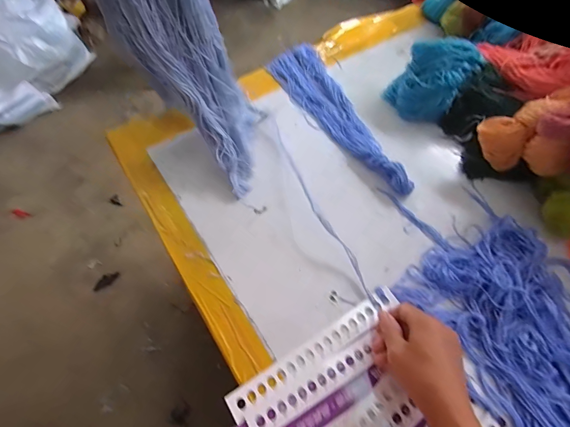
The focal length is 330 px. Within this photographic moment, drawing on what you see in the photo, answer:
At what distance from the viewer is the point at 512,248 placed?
18.00 inches

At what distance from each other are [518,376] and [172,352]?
0.927m

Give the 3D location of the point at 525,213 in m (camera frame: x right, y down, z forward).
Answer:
(0.356, 0.000, 0.486)

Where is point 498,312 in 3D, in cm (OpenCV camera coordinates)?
(26.3, 12.2, 40.6)

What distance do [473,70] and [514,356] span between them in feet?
1.495

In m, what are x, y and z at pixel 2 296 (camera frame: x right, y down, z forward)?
(-0.983, 0.289, 1.143)

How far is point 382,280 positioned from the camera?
44.9 centimetres

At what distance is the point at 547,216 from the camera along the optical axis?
1.526 feet

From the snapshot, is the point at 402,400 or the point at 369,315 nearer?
the point at 402,400

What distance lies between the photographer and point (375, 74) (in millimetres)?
697

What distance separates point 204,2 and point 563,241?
58.1 cm

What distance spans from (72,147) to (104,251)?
1.706 feet

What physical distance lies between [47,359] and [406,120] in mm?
1292

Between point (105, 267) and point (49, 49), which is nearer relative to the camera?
point (105, 267)

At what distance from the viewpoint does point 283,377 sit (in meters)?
0.385

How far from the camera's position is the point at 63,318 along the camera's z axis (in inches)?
44.96

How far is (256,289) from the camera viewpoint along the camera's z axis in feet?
1.474

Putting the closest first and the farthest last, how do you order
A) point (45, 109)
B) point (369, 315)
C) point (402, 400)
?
point (402, 400) → point (369, 315) → point (45, 109)

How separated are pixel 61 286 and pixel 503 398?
4.348 feet

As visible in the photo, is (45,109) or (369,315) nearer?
(369,315)

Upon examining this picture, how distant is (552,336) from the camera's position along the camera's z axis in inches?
15.52

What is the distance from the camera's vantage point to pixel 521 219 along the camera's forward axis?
481 mm

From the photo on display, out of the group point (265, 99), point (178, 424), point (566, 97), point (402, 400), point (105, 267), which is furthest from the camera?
point (105, 267)
